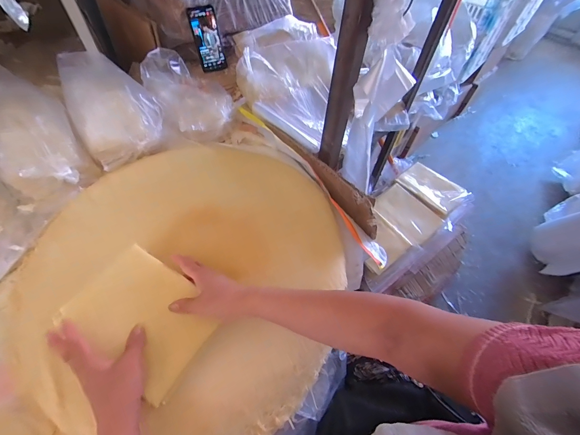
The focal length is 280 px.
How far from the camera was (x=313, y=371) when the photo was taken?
45.4 cm

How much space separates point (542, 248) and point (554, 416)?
143.6 cm

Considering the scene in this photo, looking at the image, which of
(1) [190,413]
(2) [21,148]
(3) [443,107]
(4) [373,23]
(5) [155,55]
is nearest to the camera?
(1) [190,413]

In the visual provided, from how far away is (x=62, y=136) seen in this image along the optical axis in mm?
545

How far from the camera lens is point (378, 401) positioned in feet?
1.43

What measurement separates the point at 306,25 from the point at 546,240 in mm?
1318

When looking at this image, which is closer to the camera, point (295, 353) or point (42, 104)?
point (295, 353)

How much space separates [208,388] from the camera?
1.254 ft

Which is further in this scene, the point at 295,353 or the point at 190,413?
the point at 295,353

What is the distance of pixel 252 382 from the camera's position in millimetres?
405

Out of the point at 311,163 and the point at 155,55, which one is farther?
the point at 155,55

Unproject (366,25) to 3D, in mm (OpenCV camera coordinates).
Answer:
(119, -297, 428)

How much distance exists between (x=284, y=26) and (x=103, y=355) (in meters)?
0.93

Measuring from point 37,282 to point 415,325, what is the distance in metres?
0.58

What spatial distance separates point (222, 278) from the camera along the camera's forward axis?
0.42 meters

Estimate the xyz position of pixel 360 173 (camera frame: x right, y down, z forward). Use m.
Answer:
(0.156, -0.097, 0.609)

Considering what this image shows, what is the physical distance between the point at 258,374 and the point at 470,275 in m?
1.13

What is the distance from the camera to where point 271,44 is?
2.669ft

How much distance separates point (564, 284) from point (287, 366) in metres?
1.30

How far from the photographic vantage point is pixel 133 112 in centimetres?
60.3

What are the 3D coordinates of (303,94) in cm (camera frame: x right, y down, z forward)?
(3.6, -33.6, 75.1)

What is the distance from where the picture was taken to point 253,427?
0.39 metres

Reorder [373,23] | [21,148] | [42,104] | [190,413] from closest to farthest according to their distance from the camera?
[190,413]
[373,23]
[21,148]
[42,104]
